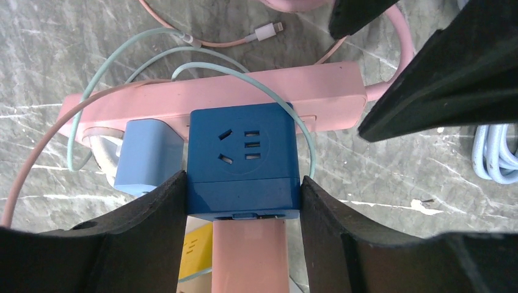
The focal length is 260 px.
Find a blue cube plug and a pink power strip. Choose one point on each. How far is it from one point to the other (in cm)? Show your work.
Blue cube plug: at (243, 176), depth ≈ 13.3 cm
Pink power strip: at (322, 88), depth ≈ 15.1 cm
Offset across the image ≈ 6.6 cm
Depth offset = 15.1 − 13.3 = 1.8 cm
Straight-line distance = √(offset across the image² + depth offset²) = √(6.6² + 1.8²) = 6.8 cm
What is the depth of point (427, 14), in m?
0.19
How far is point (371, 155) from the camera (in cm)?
23.7
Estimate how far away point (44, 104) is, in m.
0.25
